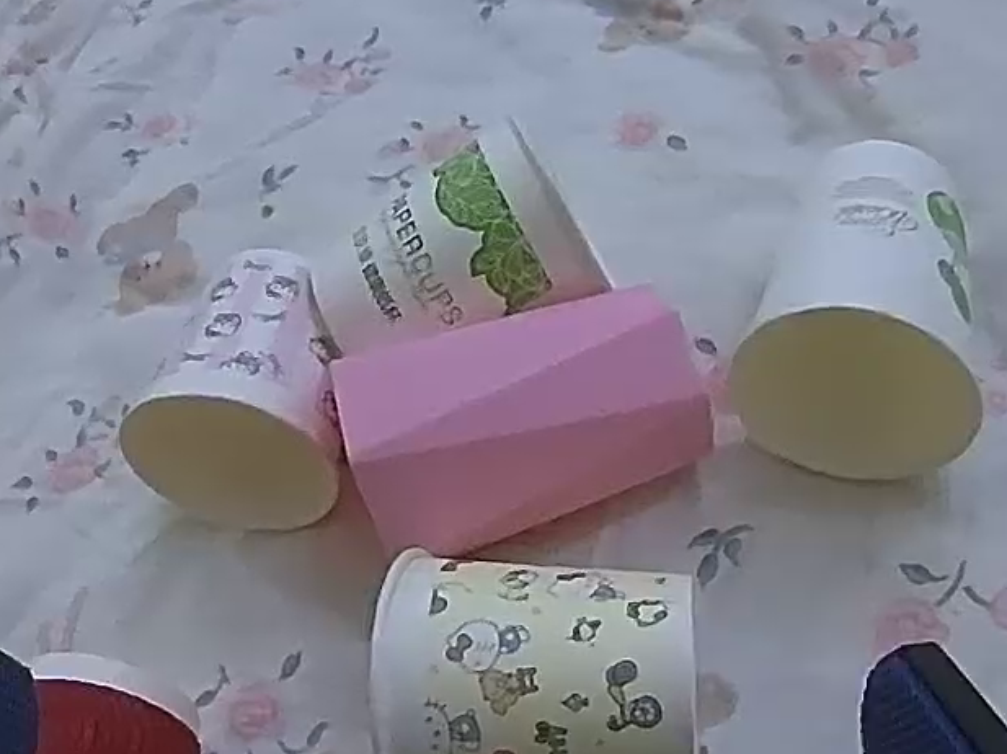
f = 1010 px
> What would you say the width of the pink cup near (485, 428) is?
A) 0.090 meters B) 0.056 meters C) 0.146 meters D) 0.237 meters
B
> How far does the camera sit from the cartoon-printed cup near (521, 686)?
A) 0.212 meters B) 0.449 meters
A
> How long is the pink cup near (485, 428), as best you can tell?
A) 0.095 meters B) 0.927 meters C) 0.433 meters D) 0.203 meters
A
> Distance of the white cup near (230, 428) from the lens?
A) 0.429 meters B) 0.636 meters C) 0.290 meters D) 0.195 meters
C
